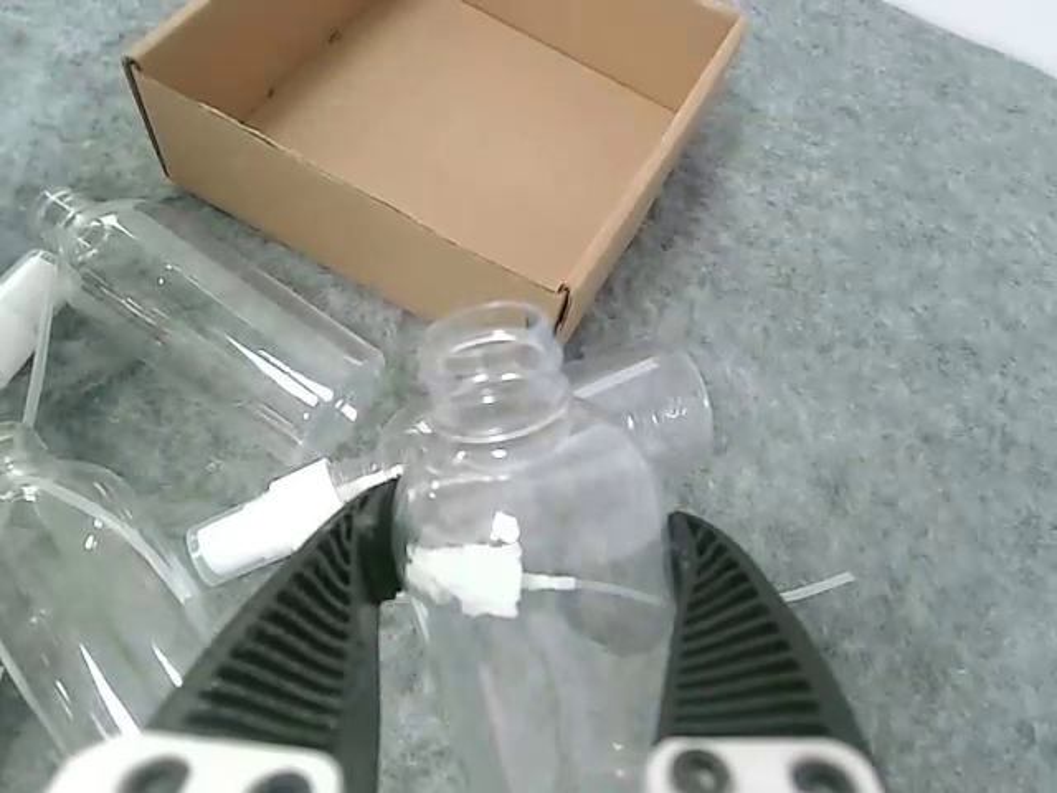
The bottle at column 203, row 314 is approximately 1.7 inches in width.
Out of the bottle at column 203, row 314 and the cardboard box, closest to the camera is the bottle.
Measured in 3D, the distance from the cardboard box at column 464, row 152 to the bottle at column 203, row 314 is 5.0 inches.
